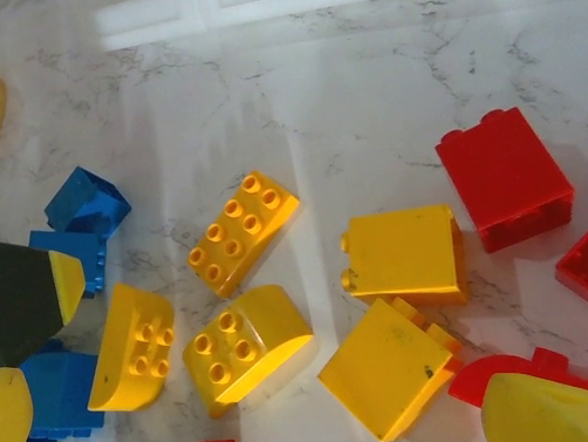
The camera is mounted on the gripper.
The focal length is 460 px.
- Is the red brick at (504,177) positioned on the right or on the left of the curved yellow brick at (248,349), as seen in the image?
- Right
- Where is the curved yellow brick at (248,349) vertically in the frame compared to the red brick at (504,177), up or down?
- Down
